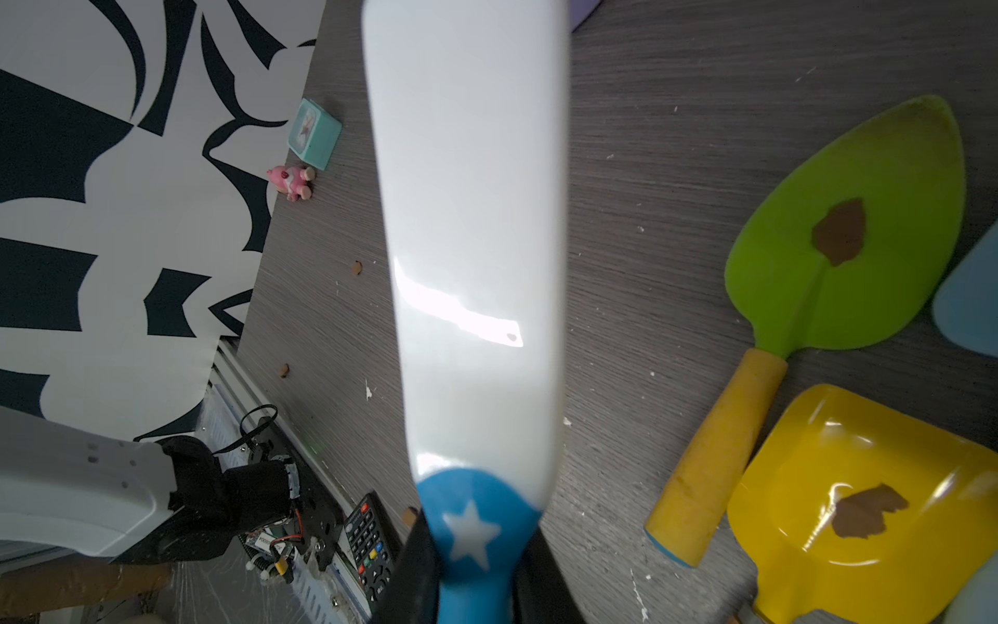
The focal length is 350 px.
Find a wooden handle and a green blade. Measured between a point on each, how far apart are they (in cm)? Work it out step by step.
Wooden handle: at (684, 518), depth ≈ 16.2 cm
Green blade: at (892, 163), depth ≈ 14.9 cm
Difference in the image plane ≈ 17.0 cm
Depth difference = 16.2 − 14.9 = 1.3 cm
Straight-line distance = √(difference in the image plane² + depth difference²) = √(17.0² + 1.3²) = 17.0 cm
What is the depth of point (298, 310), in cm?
45.7
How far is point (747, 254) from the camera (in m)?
0.175
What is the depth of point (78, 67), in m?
0.382
